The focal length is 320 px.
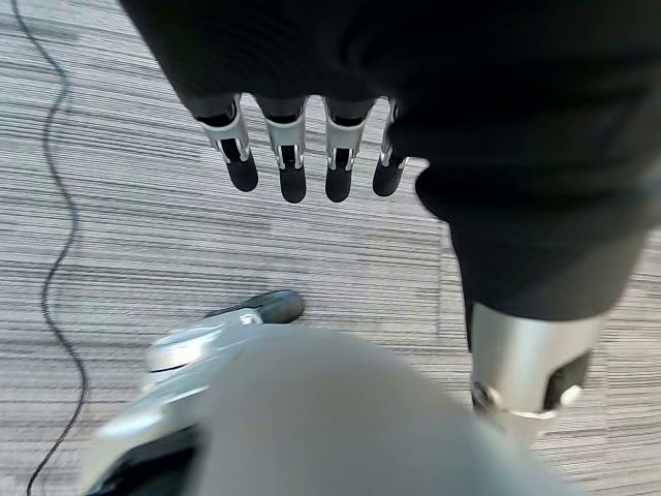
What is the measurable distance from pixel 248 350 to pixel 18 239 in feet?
1.738

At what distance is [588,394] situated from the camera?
672 millimetres

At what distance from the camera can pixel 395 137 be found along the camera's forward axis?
7.7 cm

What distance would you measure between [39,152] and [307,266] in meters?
0.451

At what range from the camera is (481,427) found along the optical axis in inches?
4.38

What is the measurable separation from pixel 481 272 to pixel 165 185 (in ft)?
1.876

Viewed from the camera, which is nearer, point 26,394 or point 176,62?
point 176,62

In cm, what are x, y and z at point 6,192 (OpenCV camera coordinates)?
(-50.4, -11.3, 48.9)

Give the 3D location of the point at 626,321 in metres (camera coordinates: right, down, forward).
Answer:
(0.619, 0.119, 0.694)

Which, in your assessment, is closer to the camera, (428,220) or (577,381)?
(577,381)

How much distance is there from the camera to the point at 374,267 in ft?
1.952

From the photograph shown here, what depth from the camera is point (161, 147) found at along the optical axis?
536 millimetres

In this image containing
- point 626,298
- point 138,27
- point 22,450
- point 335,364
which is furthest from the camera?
point 626,298

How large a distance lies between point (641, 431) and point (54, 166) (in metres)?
1.230

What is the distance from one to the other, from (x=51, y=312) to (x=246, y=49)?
60.3 centimetres

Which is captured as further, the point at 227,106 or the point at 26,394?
the point at 26,394

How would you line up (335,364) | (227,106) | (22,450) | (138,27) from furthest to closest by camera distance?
1. (22,450)
2. (335,364)
3. (227,106)
4. (138,27)

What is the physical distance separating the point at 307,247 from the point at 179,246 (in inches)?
8.25

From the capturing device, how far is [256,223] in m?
0.557

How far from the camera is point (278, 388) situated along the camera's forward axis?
148 millimetres

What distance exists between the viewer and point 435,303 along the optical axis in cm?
60.9

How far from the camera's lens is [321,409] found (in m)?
0.130

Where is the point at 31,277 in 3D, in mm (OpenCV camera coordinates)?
(-462, 16, 488)
